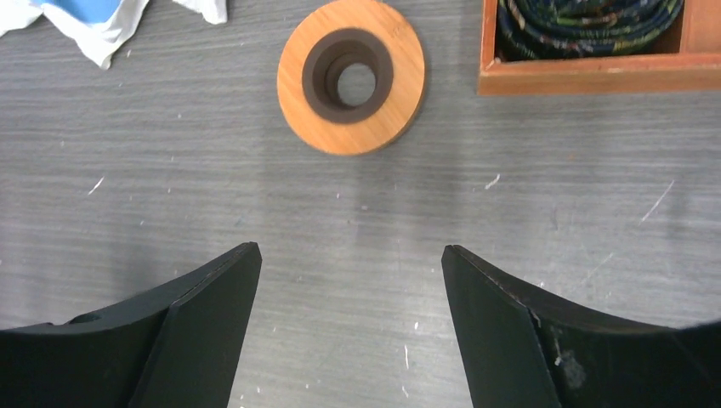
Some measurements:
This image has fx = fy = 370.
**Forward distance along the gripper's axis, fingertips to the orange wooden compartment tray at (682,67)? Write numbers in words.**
seventy-four millimetres

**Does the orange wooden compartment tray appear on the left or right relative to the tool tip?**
right

